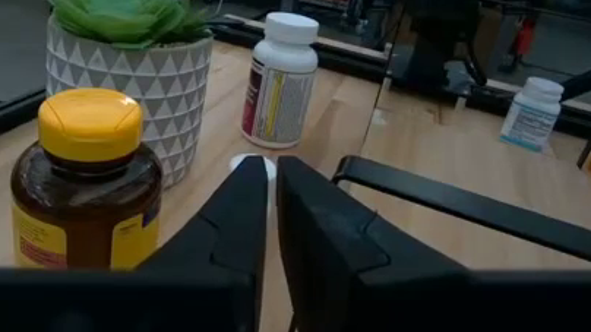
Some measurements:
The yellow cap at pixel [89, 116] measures 4.4 centimetres across.
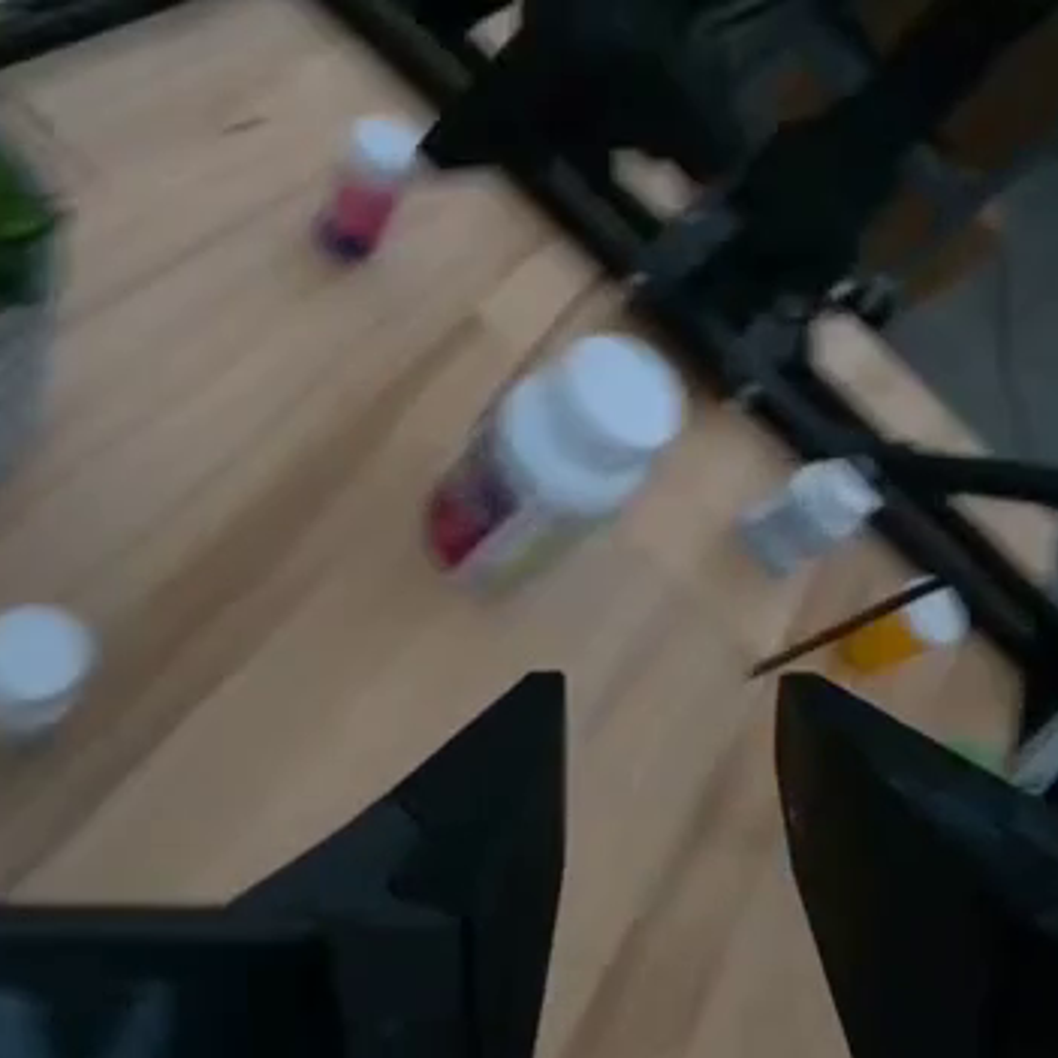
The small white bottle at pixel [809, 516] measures 4.9 centimetres across.
